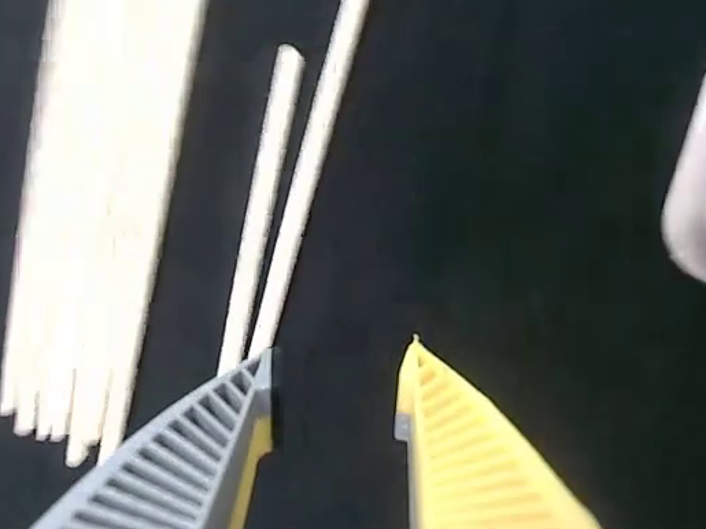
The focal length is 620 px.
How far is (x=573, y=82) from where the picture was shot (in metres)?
0.18

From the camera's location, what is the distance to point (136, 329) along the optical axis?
194 mm

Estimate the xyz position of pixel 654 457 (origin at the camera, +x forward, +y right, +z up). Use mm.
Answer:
(190, 88, -57)

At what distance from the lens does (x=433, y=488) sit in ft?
0.31

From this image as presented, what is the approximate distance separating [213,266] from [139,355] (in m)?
0.04

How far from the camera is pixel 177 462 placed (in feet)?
0.31

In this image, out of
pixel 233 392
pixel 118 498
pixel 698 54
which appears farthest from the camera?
pixel 698 54

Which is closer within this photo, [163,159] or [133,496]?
[133,496]

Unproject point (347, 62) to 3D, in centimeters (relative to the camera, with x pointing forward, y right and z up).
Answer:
(18.2, -0.2, 5.9)

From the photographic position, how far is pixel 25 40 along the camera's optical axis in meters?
0.19

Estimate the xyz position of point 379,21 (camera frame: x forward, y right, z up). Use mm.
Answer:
(182, 7, 70)

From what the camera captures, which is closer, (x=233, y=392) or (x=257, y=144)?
(x=233, y=392)

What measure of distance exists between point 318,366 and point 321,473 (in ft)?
0.11

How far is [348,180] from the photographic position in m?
0.19

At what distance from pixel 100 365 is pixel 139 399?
1.7 cm

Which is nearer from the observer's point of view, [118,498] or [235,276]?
[118,498]

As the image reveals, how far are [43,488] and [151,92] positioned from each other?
0.14 metres

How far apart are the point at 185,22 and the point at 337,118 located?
54 millimetres

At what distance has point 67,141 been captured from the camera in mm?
190

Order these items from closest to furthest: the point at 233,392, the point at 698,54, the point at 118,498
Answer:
1. the point at 118,498
2. the point at 233,392
3. the point at 698,54

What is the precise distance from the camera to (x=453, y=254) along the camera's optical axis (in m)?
0.19

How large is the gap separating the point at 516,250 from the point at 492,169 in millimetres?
24

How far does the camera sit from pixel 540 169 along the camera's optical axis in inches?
7.21
